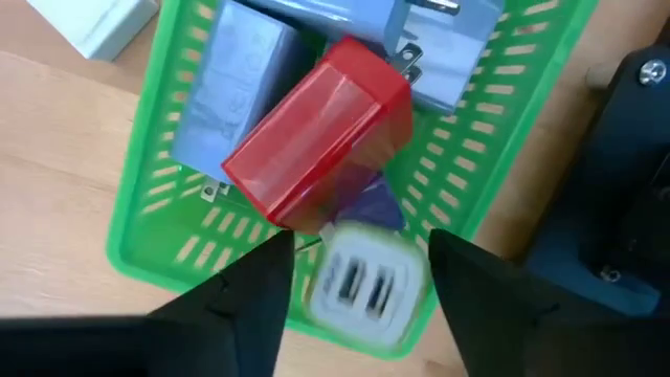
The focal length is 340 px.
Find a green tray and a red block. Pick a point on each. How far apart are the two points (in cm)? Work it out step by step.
Green tray: at (141, 246), depth: about 11.6 cm
Red block: at (318, 125), depth: about 8.7 cm
Offset across the image: about 7.2 cm
Depth offset = 11.6 - 8.7 = 2.9 cm
Total distance = sqrt(offset across the image^2 + depth offset^2) = sqrt(7.2^2 + 2.9^2) = 7.8 cm
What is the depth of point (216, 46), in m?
0.098
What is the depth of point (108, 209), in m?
0.170
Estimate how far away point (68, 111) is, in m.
0.158
